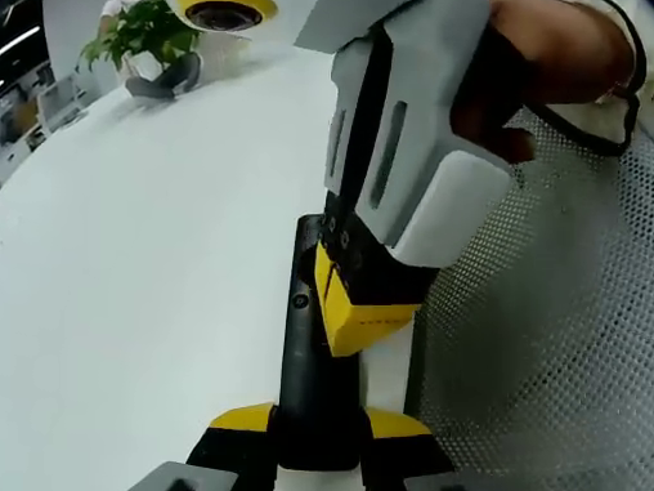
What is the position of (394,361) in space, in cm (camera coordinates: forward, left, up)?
(13.3, -3.7, -6.1)

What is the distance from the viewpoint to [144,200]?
0.731ft

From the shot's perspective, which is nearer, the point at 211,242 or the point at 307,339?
the point at 307,339

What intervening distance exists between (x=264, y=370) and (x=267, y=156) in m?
0.204

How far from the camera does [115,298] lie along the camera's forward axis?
15.4 centimetres

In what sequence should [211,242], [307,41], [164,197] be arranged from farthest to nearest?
[164,197], [211,242], [307,41]

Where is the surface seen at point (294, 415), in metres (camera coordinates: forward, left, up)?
(0.110, 0.015, -0.080)

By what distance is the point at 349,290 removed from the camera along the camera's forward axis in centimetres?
7.9

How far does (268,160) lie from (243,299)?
152 mm

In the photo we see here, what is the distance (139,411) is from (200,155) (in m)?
0.256

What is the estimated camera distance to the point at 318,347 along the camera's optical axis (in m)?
0.131

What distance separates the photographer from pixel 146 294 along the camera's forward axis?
0.517 feet

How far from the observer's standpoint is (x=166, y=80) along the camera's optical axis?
441 millimetres

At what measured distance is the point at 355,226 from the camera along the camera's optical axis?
0.249ft

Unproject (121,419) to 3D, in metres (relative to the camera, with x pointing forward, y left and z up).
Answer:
(0.101, 0.122, -0.099)

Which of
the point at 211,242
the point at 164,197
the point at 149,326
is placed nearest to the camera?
the point at 149,326

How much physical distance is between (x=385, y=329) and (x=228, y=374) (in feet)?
0.301

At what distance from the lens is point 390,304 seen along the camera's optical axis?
8.1 cm

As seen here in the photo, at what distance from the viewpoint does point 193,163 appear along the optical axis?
25.9 centimetres

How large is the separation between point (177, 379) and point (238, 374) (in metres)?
0.038

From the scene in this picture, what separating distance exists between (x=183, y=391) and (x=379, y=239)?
135 mm

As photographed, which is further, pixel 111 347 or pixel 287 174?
pixel 287 174

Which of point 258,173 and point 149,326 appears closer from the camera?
point 149,326
